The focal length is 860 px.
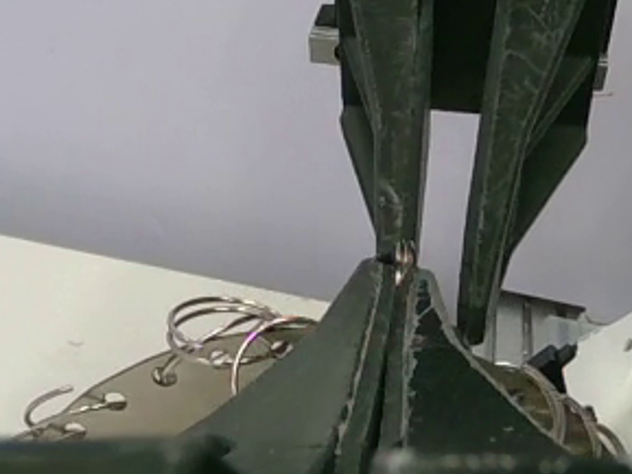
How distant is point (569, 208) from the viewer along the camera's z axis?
2.183 feet

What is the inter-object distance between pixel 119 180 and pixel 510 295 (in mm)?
342

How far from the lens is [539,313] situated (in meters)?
0.708

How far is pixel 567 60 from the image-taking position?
20.2 centimetres

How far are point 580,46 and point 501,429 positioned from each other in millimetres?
146

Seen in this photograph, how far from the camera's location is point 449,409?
3.36 inches

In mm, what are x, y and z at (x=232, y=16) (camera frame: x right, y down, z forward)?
(-61, -165, 647)

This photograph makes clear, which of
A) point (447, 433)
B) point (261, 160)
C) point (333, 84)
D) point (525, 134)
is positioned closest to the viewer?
point (447, 433)

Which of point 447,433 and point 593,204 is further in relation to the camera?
point 593,204

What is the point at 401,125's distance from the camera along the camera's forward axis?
17.1cm

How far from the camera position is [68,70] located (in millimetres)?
698

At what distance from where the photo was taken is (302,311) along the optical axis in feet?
2.221

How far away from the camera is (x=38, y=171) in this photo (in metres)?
0.748

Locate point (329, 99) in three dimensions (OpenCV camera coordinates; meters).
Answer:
(0.011, -0.106, 0.664)

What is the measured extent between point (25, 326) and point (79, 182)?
161 mm

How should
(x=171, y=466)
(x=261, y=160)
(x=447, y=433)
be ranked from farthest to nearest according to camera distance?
(x=261, y=160), (x=447, y=433), (x=171, y=466)

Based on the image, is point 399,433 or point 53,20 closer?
point 399,433

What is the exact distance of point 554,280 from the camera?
2.299ft

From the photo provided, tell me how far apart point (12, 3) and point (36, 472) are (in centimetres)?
70.6

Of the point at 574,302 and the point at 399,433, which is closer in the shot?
the point at 399,433

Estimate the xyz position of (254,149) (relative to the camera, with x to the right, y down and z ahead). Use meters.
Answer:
(-0.047, -0.071, 0.699)

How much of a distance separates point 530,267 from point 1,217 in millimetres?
455

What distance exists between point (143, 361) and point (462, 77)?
39.8cm
